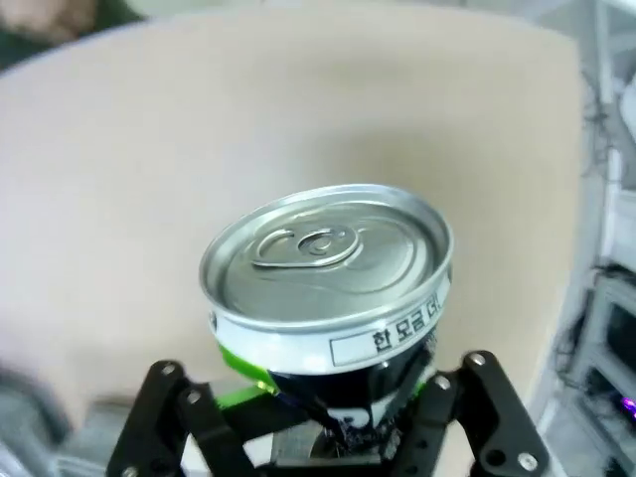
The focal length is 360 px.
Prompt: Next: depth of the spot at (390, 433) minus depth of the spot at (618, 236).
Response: Approx. -912 millimetres

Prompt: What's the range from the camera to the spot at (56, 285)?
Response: Approx. 250 millimetres

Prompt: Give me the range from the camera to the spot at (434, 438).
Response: Approx. 79 millimetres

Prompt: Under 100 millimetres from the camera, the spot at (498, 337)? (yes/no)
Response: No

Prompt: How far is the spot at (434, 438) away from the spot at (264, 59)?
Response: Approx. 213 millimetres

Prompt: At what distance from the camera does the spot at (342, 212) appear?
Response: Approx. 128 millimetres

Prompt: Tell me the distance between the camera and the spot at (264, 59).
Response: Approx. 200 millimetres

